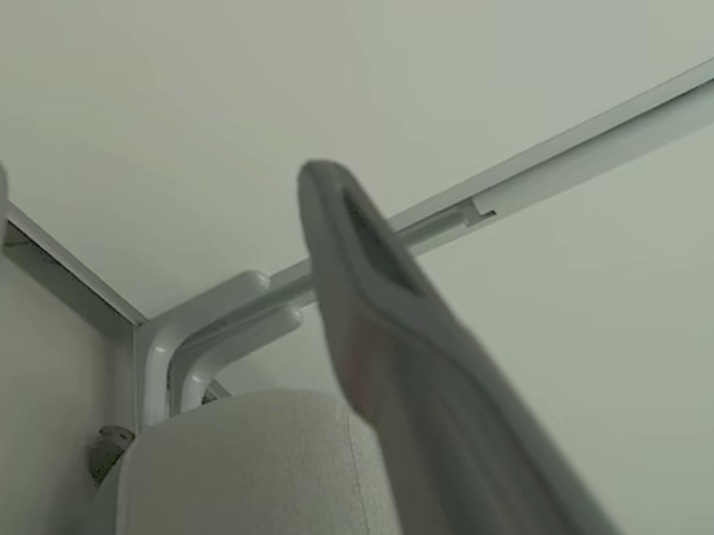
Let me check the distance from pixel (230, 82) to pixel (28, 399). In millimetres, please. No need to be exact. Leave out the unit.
411

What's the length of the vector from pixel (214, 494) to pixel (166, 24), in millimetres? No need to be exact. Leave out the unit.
418

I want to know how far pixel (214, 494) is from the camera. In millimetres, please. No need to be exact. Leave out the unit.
686

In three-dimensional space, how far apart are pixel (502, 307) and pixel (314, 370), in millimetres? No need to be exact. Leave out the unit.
258

